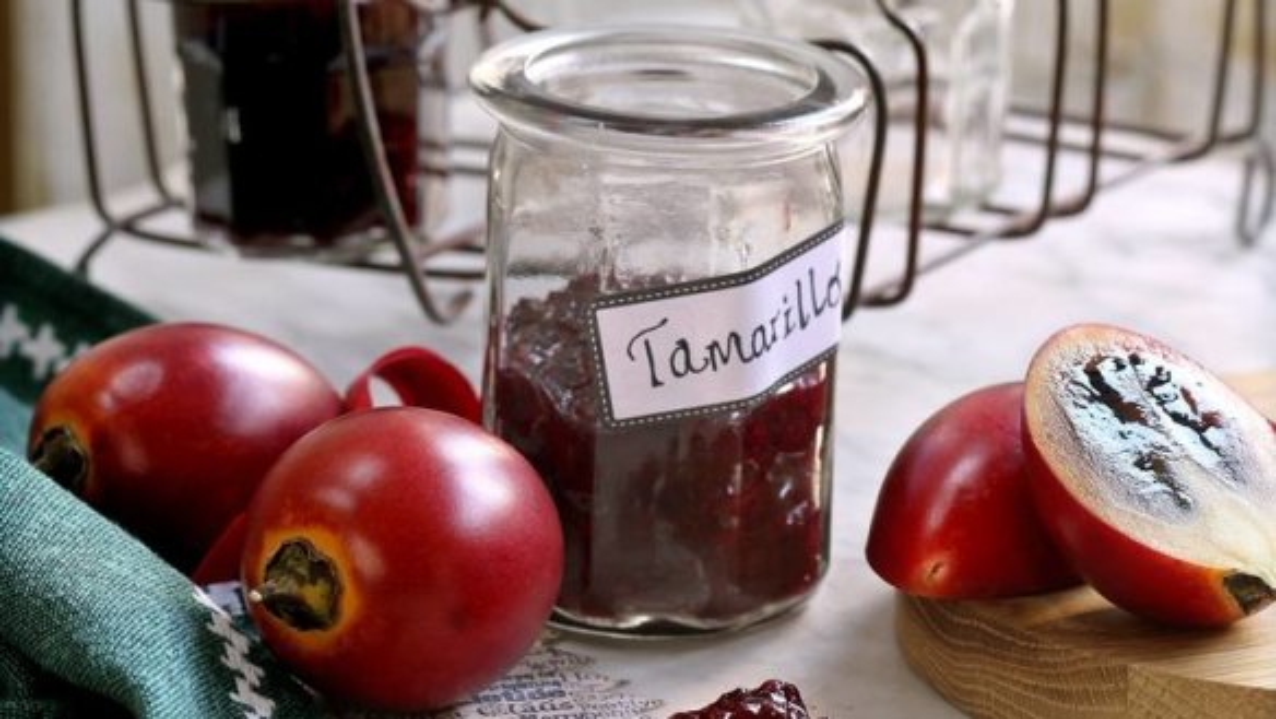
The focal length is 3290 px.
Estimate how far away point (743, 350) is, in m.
0.538
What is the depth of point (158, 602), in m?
0.520
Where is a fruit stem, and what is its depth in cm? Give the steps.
Pixel: (300, 586)
Edge pixels: (276, 551), (326, 628)
Apparent span = √((326 - 276)² + (628 - 551)²) = 92 px
Actual span ≈ 1.4 cm
Depth = focal length · actual span / apparent span = 3290 · 1.4 / 92 = 50.1 cm
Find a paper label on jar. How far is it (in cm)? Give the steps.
Pixel: (719, 335)
Edge pixels: (599, 383), (846, 283)
Apparent span = √((846 - 599)² + (383 - 283)²) = 266 px
Actual span ≈ 4.4 cm
Depth = focal length · actual span / apparent span = 3290 · 4.4 / 266 = 54.4 cm
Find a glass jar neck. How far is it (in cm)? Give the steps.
Pixel: (671, 92)
Edge pixels: (470, 79), (864, 101)
Apparent span = √((864 - 470)² + (101 - 79)²) = 395 px
Actual span ≈ 6.7 cm
Depth = focal length · actual span / apparent span = 3290 · 6.7 / 395 = 55.8 cm
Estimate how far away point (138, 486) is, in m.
0.562
